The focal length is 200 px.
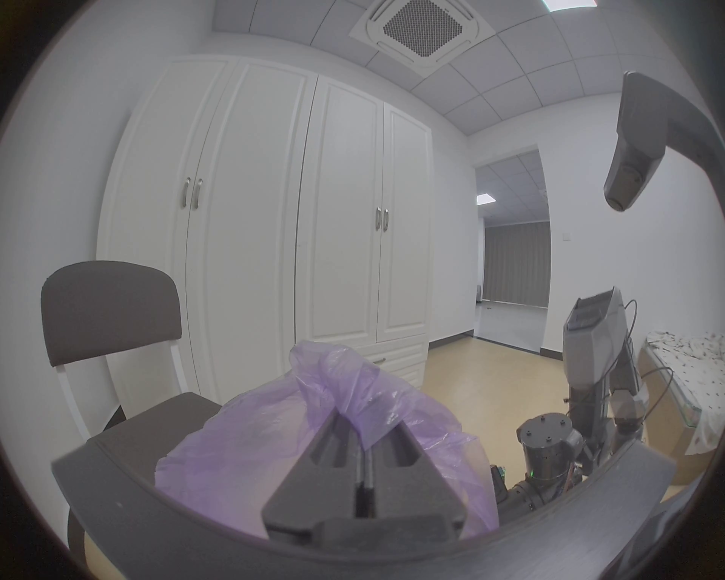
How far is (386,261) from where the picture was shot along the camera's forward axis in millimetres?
949

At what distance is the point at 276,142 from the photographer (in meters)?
0.62

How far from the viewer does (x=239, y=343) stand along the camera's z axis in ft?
2.10

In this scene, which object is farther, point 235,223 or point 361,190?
point 361,190

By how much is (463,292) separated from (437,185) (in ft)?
4.32

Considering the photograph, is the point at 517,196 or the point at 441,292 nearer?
the point at 441,292

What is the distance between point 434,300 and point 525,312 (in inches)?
167.44

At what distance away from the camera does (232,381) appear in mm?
632

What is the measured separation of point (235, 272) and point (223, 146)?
0.48 m

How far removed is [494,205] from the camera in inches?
182.72

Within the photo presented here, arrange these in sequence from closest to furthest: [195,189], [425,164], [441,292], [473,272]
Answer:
[195,189] → [425,164] → [441,292] → [473,272]

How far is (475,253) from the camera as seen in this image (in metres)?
2.39

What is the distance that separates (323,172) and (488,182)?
4469 mm

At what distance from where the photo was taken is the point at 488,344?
2152 mm

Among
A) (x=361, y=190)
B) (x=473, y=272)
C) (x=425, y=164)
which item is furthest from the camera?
(x=473, y=272)

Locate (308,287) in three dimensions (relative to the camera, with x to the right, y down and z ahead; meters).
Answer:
(-0.215, -0.013, 0.763)

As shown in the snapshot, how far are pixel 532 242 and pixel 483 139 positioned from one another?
4.85 metres

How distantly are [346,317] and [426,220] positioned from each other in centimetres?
72.3

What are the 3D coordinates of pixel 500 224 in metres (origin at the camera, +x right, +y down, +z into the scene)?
(4.816, -2.322, 5.719)

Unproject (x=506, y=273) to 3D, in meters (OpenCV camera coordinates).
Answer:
(4.778, -0.597, 5.546)

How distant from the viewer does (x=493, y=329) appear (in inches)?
112.16

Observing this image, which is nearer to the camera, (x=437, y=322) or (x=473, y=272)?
(x=437, y=322)

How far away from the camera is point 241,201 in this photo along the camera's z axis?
59.7 cm
